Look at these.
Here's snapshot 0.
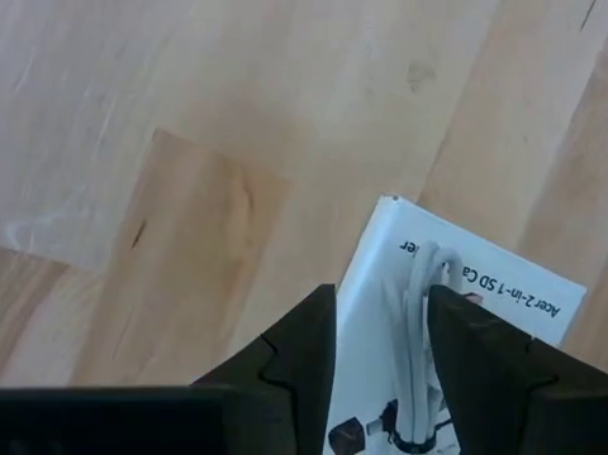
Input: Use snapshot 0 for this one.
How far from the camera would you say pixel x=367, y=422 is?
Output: 14.6 cm
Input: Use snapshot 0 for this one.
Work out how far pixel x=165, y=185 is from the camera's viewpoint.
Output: 16.6 cm
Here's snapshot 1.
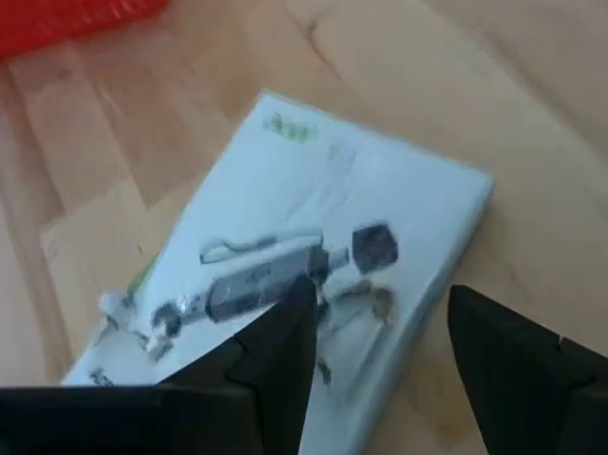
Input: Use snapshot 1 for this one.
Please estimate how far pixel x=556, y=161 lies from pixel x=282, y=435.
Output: 14.2 cm
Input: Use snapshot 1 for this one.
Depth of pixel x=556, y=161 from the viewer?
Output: 14.9 cm
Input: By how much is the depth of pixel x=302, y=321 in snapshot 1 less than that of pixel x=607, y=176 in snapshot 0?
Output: 11.5 cm
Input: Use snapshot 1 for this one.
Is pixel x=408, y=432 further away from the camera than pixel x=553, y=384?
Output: yes
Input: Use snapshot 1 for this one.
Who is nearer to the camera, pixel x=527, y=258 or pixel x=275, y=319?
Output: pixel x=275, y=319
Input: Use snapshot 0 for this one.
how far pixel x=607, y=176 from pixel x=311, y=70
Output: 16.2 cm
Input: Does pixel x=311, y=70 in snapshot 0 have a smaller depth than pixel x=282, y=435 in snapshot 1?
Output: no
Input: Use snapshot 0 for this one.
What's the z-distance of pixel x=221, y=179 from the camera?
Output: 16.9 cm
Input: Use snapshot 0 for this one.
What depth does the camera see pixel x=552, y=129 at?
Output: 19.2 cm
